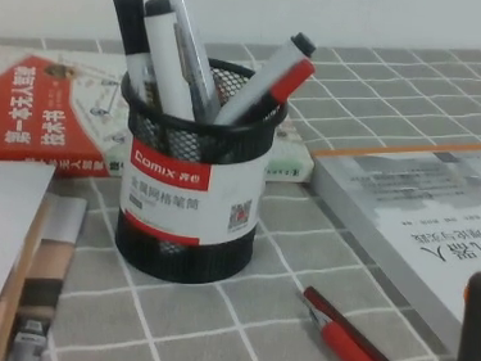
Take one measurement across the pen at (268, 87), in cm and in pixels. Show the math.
True span ≈ 2.1 cm
Opposite edges: (254, 73), (282, 102)
Span in the image = √((282 − 254)² + (102 − 73)²) = 40 px
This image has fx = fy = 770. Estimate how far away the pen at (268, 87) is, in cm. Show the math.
Depth = focal length × true span / span in the image = 770 × 2.1 / 40 = 40.4 cm
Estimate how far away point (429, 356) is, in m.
0.41
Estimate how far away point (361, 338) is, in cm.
40.5
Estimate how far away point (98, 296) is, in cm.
41.6
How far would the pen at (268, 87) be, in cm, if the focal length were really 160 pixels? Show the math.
Depth = focal length × true span / span in the image = 160 × 2.1 / 40 = 8.4 cm
